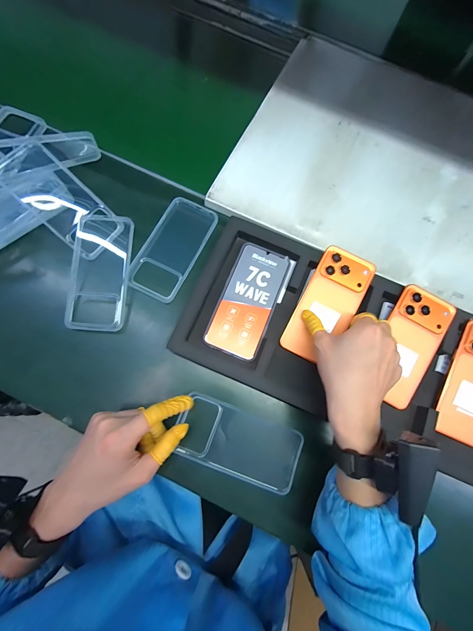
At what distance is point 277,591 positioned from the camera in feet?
1.238

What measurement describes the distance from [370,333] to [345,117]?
440 millimetres

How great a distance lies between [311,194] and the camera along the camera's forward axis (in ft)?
1.387

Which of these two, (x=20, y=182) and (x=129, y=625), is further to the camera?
(x=20, y=182)

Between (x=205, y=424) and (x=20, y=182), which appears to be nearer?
(x=205, y=424)

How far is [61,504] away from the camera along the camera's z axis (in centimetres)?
25.6

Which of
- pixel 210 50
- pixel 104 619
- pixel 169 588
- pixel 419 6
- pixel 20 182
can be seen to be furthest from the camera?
pixel 210 50

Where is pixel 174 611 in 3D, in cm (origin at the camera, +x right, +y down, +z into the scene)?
(-6.0, 28.5, 24.9)

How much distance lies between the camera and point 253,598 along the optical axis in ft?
1.132

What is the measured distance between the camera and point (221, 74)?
4.121 ft

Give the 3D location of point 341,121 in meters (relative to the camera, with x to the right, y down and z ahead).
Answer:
(0.193, -0.358, 0.476)

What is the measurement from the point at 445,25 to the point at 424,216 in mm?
771

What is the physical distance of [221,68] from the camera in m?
1.236

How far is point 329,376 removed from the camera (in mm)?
281

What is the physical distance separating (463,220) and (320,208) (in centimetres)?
24.7

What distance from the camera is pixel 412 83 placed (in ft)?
1.751

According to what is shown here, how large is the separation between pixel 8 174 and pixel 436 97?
793mm

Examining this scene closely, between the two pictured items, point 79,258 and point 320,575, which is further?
point 79,258

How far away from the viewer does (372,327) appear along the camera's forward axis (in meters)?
0.287

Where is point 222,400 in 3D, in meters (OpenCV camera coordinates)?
(-0.020, 0.122, 0.370)

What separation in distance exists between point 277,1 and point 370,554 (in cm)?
253.0

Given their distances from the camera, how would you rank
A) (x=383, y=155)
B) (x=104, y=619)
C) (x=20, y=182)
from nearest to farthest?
1. (x=104, y=619)
2. (x=20, y=182)
3. (x=383, y=155)

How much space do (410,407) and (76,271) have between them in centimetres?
52.0
